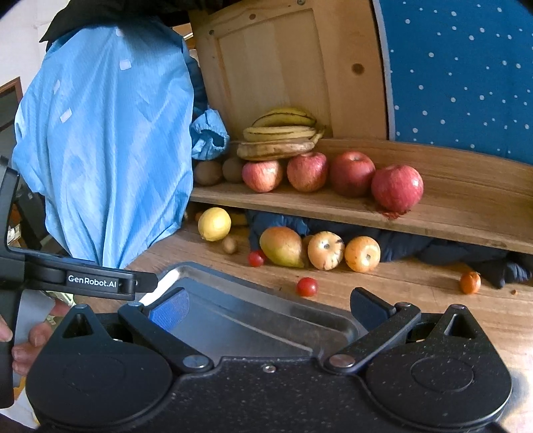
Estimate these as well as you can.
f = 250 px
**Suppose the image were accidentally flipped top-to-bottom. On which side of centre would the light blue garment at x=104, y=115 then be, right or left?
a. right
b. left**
b

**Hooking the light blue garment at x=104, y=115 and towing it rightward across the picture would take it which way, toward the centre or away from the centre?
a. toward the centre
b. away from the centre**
a

